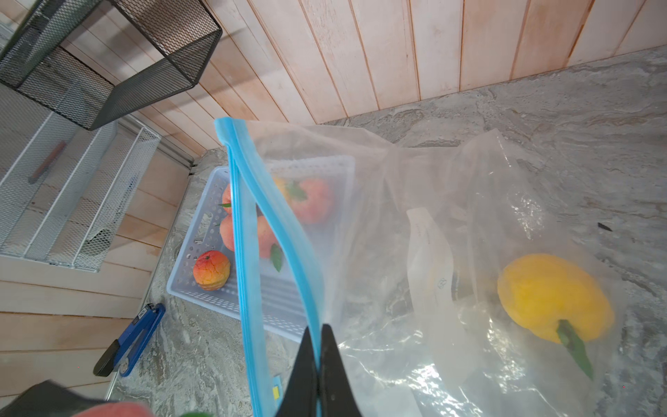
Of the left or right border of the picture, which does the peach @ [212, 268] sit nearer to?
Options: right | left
left
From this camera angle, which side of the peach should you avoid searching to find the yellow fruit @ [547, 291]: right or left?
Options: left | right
left
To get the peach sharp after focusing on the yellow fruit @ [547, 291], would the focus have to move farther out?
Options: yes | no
yes
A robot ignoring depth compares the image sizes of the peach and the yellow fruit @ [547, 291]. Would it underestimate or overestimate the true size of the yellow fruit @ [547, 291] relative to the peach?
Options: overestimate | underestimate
overestimate
